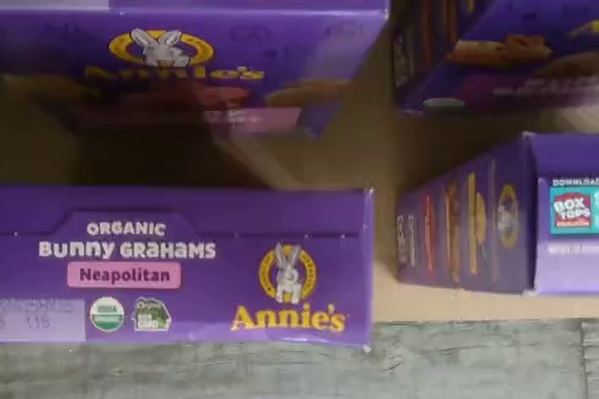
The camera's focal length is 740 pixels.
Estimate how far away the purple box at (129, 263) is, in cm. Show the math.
Physical span ≈ 4.2 cm
Edge pixels: (129, 341), (130, 189)
Span in the image = √((130 − 129)² + (341 − 189)²) = 152 px
Distance from the camera = focal length × physical span ÷ span in the image = 740 × 4.2 ÷ 152 = 20.4 cm
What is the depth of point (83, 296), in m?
0.206
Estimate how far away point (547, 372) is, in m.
0.458
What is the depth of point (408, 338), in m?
0.466
